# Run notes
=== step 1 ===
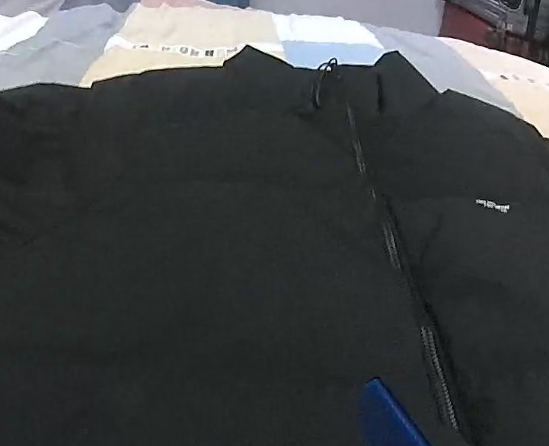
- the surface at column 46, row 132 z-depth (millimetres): 320
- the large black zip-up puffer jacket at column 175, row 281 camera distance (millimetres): 238
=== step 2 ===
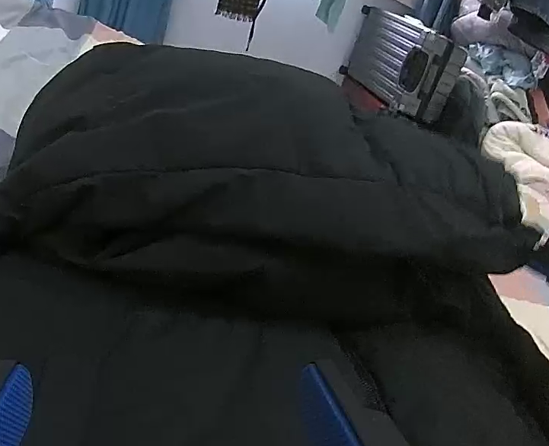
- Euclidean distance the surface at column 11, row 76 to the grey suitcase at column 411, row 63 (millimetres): 1755
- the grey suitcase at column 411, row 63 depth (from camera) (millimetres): 1921
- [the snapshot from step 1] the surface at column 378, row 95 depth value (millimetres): 428
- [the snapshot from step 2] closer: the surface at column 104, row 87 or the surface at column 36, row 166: surface at column 36, row 166
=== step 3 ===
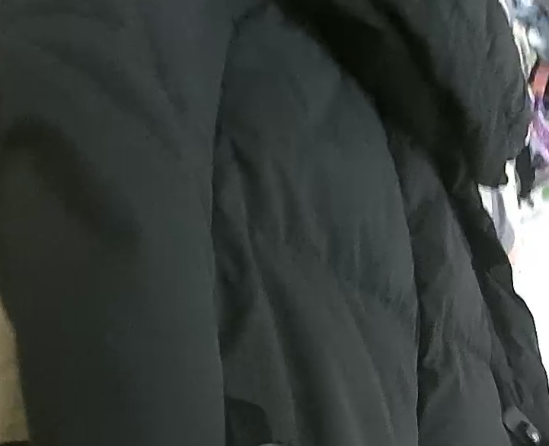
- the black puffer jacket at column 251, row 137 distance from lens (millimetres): 194
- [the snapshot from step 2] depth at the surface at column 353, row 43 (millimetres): 2384
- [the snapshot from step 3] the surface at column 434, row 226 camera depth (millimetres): 347
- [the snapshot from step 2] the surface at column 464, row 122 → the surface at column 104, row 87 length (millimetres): 2032
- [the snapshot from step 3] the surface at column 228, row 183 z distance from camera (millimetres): 177
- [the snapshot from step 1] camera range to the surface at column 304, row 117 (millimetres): 403
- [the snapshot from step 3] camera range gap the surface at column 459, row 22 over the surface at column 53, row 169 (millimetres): 199
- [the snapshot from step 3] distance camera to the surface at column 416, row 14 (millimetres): 273
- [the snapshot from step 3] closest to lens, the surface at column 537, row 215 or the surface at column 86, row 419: surface at column 86, row 419
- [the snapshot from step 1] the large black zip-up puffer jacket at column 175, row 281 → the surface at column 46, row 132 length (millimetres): 176
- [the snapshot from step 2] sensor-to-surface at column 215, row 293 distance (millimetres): 289
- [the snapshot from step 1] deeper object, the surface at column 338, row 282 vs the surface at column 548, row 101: surface at column 548, row 101
